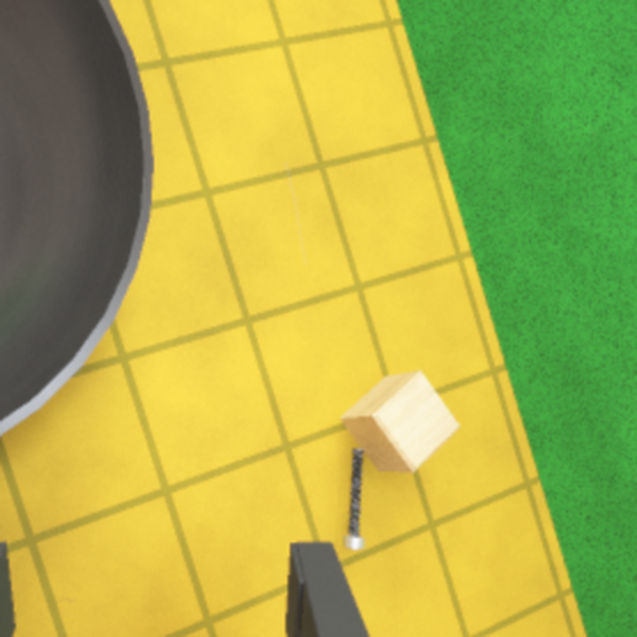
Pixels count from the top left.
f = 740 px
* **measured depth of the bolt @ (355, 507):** 0.269 m
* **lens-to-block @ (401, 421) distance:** 0.260 m
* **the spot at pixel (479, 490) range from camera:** 0.301 m
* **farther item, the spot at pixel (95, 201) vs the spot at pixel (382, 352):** the spot at pixel (382, 352)
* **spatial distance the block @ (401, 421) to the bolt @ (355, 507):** 0.037 m
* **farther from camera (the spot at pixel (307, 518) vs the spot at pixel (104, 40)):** the spot at pixel (307, 518)
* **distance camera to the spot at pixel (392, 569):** 0.278 m
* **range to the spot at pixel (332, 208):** 0.292 m
